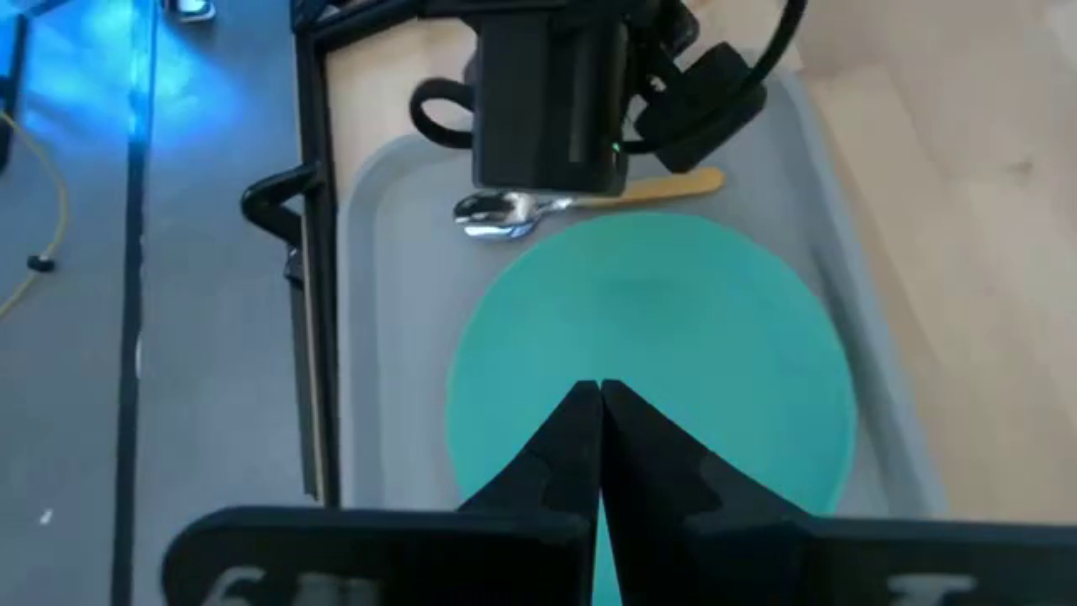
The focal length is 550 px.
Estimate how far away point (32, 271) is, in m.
1.869
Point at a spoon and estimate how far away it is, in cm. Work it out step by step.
Position in the image: (498, 216)
Edges: (455, 220), (714, 191)
Size in the image = √((714 − 455)² + (220 − 191)²) = 261 px
Real size ≈ 19.2 cm
Distance from the camera = focal length × real size ÷ size in the image = 550 × 19.2 ÷ 261 = 40.5 cm
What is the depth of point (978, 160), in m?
0.340
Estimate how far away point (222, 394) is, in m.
1.517
